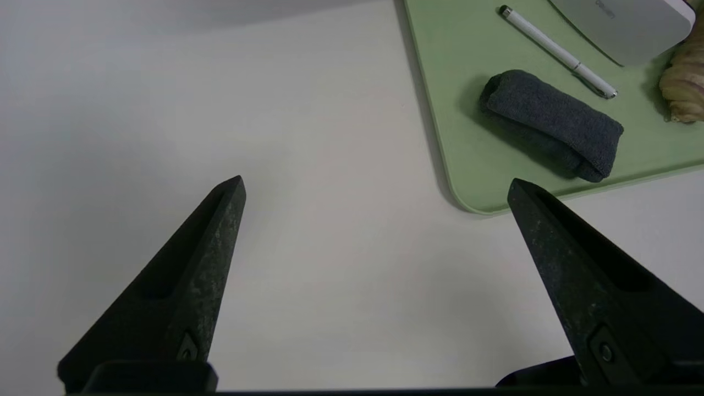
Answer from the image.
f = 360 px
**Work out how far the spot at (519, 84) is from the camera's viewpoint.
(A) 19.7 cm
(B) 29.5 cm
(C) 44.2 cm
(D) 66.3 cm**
(B)

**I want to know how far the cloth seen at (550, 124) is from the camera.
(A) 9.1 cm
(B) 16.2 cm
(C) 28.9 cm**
(C)

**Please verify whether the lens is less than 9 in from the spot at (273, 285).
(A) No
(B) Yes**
(A)

